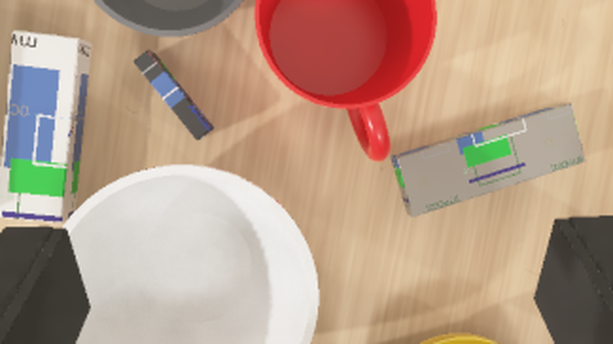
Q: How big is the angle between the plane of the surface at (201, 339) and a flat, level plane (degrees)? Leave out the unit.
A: 44
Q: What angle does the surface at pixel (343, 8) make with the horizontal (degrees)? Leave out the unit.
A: 0
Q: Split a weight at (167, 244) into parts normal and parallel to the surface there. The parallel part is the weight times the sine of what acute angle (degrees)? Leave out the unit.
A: 0
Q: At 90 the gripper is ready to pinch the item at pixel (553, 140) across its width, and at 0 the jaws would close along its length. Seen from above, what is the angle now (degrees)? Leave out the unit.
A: 16
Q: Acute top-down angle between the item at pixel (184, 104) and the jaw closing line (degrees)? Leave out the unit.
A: 53
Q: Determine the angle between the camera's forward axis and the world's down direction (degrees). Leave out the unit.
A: 8
